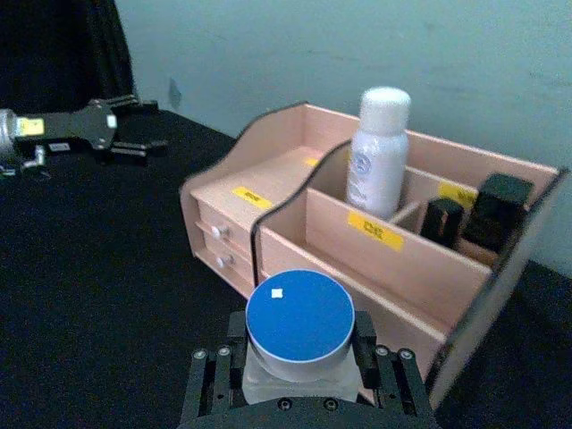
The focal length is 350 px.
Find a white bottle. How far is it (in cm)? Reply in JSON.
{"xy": [380, 145], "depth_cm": 26.2}
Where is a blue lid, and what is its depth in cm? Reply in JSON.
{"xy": [302, 325], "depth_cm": 14.4}
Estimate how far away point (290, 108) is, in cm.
41.5
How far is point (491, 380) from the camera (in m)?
0.271
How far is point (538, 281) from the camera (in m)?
0.353
